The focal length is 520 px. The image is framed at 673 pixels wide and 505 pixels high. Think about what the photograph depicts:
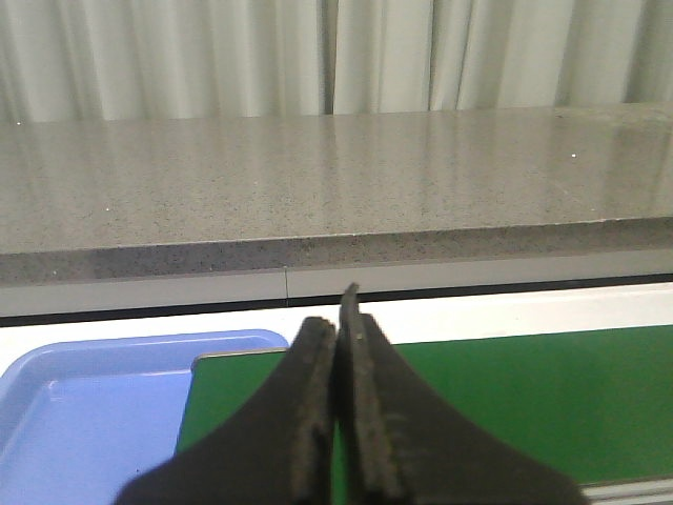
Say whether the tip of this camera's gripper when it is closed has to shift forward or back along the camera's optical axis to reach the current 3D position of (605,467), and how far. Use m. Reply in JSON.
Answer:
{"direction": "forward", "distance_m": 0.217}

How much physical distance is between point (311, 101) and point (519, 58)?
47.8 centimetres

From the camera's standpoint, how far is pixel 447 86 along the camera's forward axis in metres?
1.13

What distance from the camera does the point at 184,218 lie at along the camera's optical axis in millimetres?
637

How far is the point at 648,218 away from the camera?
0.61 m

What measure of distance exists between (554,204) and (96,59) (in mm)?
881

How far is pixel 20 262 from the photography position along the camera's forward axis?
22.22 inches

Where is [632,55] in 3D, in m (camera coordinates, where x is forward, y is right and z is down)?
(1.165, 0.657, -0.392)

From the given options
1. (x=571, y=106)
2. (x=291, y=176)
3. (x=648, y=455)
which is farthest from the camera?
(x=571, y=106)

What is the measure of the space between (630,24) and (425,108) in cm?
47.8

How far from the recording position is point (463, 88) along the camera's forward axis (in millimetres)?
1146

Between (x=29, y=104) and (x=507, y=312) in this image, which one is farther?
(x=29, y=104)

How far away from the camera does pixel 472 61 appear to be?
1.12m

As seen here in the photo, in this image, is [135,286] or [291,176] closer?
[135,286]

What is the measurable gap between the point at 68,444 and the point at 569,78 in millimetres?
1201

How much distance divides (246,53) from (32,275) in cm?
63.5

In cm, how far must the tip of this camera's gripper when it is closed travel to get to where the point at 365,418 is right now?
3.4

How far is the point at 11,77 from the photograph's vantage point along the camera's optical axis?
1040 mm

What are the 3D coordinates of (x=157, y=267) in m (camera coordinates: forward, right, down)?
(0.584, -0.202, 0.041)

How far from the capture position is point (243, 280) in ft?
1.98

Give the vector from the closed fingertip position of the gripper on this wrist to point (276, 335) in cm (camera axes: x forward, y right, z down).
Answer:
(39.8, -6.0, 7.0)

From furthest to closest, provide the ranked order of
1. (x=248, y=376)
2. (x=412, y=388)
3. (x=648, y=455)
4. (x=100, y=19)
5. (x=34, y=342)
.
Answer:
(x=100, y=19), (x=34, y=342), (x=248, y=376), (x=648, y=455), (x=412, y=388)

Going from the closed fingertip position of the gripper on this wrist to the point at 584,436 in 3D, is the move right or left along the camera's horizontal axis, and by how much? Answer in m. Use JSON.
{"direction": "right", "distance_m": 0.169}

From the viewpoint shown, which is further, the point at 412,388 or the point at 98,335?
the point at 98,335

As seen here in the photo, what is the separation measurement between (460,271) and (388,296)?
0.295ft

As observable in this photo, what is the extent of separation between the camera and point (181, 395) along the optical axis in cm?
48.8

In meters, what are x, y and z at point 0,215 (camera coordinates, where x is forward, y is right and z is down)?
(0.651, -0.418, -0.020)
